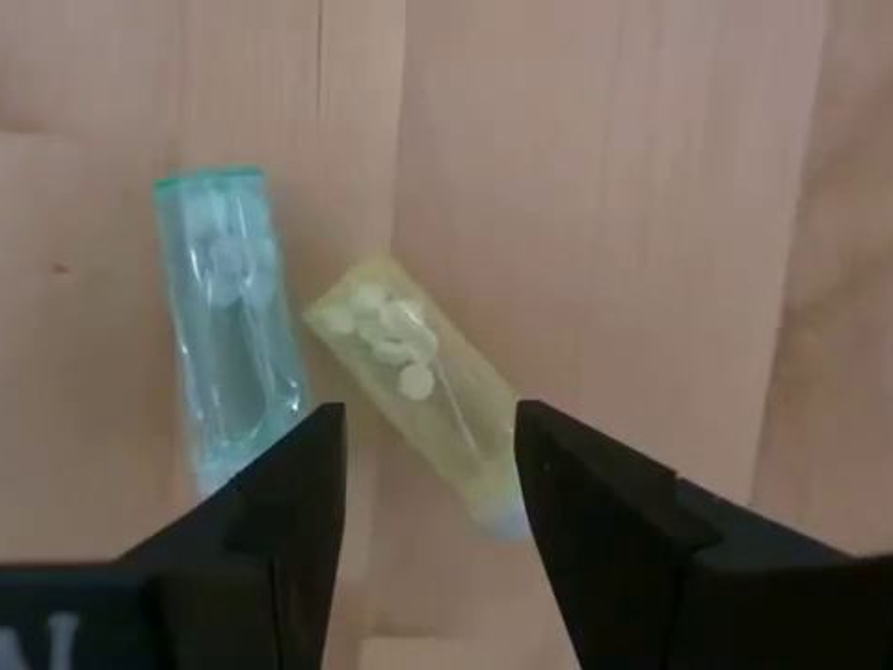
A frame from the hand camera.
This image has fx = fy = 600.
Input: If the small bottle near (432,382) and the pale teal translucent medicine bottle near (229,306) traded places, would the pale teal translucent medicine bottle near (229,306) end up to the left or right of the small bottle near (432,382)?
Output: right
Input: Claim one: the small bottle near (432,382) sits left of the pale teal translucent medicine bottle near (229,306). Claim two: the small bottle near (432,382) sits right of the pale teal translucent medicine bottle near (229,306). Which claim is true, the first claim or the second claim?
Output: the second claim
